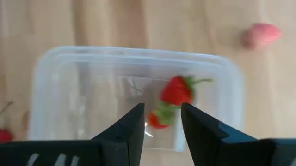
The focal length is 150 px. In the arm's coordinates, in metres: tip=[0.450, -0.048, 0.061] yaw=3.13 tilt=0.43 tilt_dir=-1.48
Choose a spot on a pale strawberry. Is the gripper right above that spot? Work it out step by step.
Pale strawberry: pixel (261, 34)
Going straight down, the gripper lands at: (162, 105)
Error right in the image ~ 0.102 m
Error up in the image ~ 0.072 m
Image right, in the arm's axes = (cos(yaw), sin(yaw)) = (cos(3.13), sin(3.13)) = (-1.000, 0.012)
Image up, in the arm's axes = (-sin(yaw), cos(yaw)) = (-0.012, -1.000)
Move = error right * image right + error up * image up = 0.102 * (-1.000, 0.012) + 0.072 * (-0.012, -1.000) = (-0.103, -0.071) m
Target = tip + move = (0.450, -0.048) + (-0.103, -0.071) = (0.347, -0.119) m
Distance to move = sqrt((-0.103)**2 + (-0.071)**2) = 0.125 m
Lined up (within 0.02 m)? 0.125 >= 0.02, so no
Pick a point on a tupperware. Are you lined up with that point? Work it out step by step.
Tupperware: pixel (83, 87)
Going straight down, the gripper lands at: (162, 105)
Error right in the image ~ -0.090 m
Error up in the image ~ 0.019 m
Image right, in the arm's axes = (cos(yaw), sin(yaw)) = (cos(3.13), sin(3.13)) = (-1.000, 0.012)
Image up, in the arm's axes = (-sin(yaw), cos(yaw)) = (-0.012, -1.000)
Move = error right * image right + error up * image up = -0.090 * (-1.000, 0.012) + 0.019 * (-0.012, -1.000) = (0.090, -0.020) m
Target = tip + move = (0.450, -0.048) + (0.090, -0.020) = (0.540, -0.068) m
Distance to move = sqrt(0.090**2 + (-0.020)**2) = 0.092 m
Lined up (within 0.02 m)? 0.092 >= 0.02, so no
